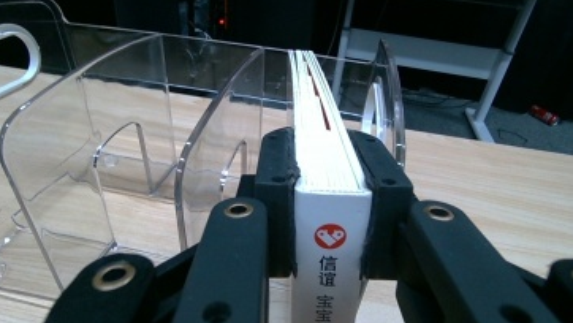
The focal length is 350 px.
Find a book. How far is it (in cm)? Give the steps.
Position in the image: (331, 192)
Edge pixels: (295, 193), (370, 192)
Apparent size = √((370 - 295)² + (193 - 192)²) = 75 px
Physical size ≈ 1.6 cm
Depth = focal length · physical size / apparent size = 350 · 1.6 / 75 = 7.5 cm
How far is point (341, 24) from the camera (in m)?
1.686
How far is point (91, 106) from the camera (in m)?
0.194
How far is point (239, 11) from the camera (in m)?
1.571
